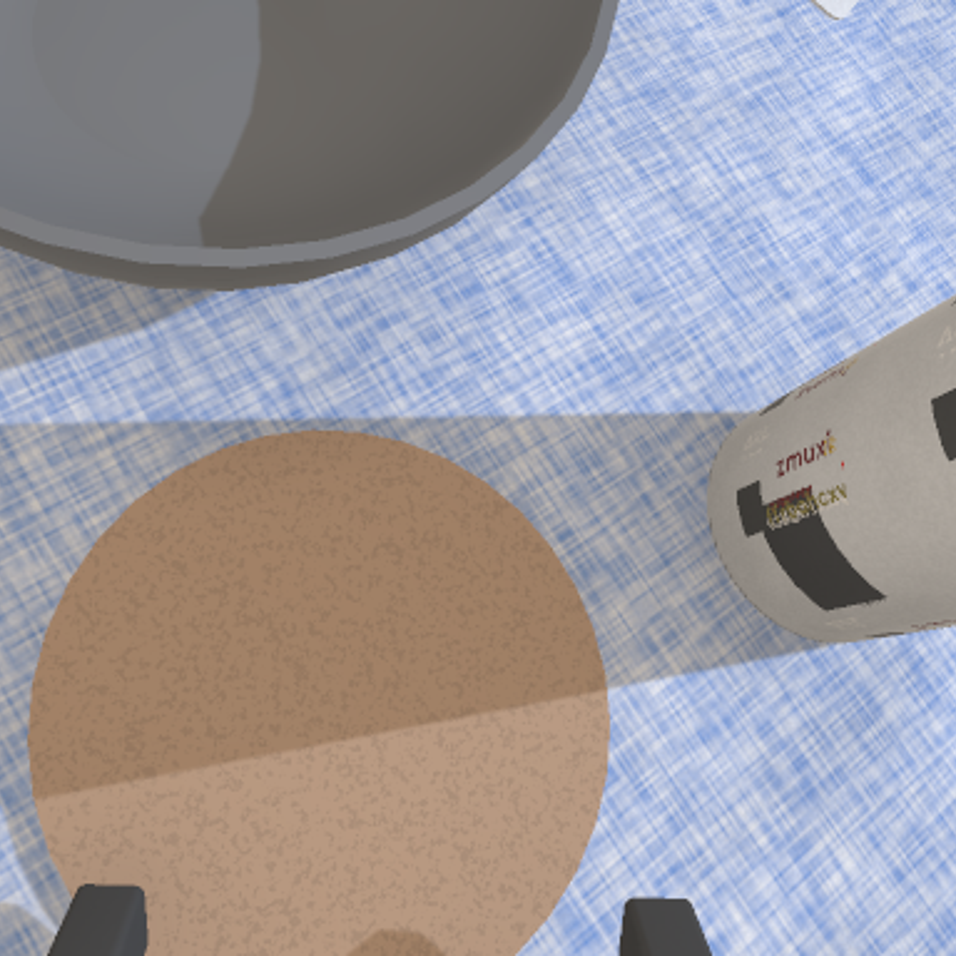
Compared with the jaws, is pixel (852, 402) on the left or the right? Right!
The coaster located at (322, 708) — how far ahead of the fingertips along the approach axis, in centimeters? It's 2.9 cm.
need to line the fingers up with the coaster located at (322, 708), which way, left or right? That's left.
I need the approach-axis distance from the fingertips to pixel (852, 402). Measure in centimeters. 3.7 cm ahead.
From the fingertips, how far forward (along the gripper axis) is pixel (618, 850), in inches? Estimated 1.1 in.
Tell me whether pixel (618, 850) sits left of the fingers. No
